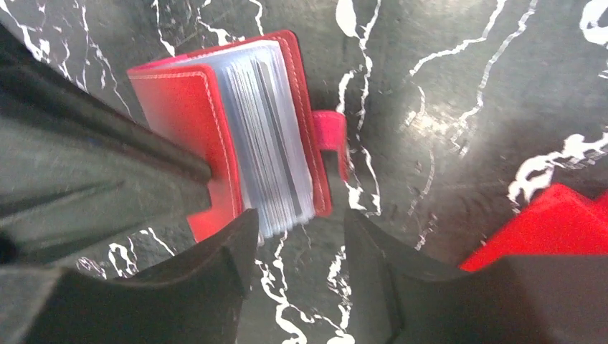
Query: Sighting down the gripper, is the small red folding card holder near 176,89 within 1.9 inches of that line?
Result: no
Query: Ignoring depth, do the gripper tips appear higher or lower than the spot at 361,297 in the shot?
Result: higher
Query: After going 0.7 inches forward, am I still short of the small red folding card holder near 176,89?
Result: yes
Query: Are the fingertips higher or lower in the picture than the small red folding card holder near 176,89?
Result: lower
